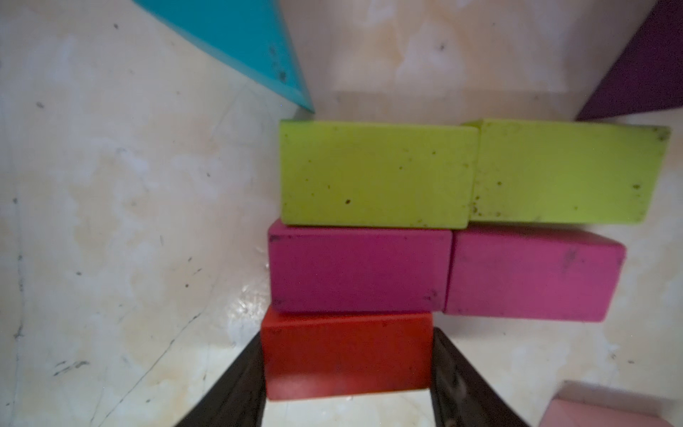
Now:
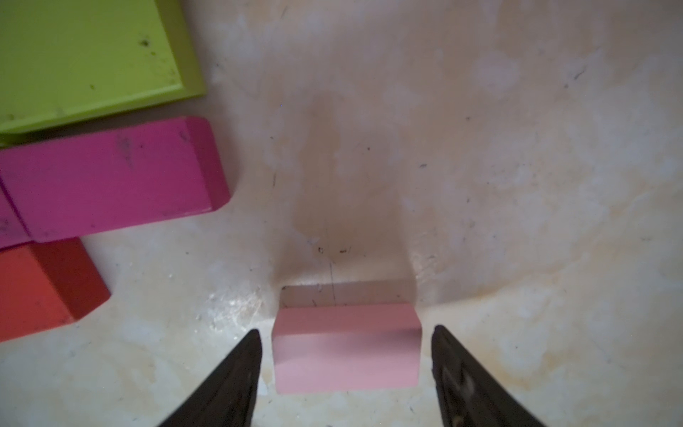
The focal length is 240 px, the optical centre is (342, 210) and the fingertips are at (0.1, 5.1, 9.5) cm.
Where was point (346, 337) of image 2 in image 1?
out of view
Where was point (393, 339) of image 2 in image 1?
out of view
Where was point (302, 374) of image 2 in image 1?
out of view
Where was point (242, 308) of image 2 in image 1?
[522, 388]
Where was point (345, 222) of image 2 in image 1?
[645, 339]
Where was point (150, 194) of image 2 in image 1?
[563, 299]
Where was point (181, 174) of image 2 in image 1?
[598, 290]
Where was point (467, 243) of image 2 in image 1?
out of view
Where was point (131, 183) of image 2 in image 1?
[554, 287]
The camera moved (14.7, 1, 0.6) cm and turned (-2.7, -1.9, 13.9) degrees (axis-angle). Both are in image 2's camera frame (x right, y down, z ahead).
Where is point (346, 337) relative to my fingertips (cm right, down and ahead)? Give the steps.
In image 1: out of view, so can't triangulate
Depth by eye ≈ 9.3 cm
Right of the camera ≈ 0.1 cm
Down from the camera ≈ 4.6 cm
From the fingertips = (right, down, depth) − fingertips = (0.1, 4.6, 9.3) − (0.1, 5.1, 9.5) = (0.0, -0.5, -0.2) cm
Between the fingers? yes
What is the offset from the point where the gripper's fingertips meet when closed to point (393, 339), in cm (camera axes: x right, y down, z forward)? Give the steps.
In image 1: out of view, so can't triangulate
Depth by eye ≈ 9.5 cm
Right of the camera ≈ 2.0 cm
Down from the camera ≈ 4.8 cm
From the fingertips = (right, down, depth) − fingertips = (2.0, 4.8, 9.5) − (0.1, 5.1, 9.5) = (1.9, -0.3, 0.0) cm
Between the fingers? yes
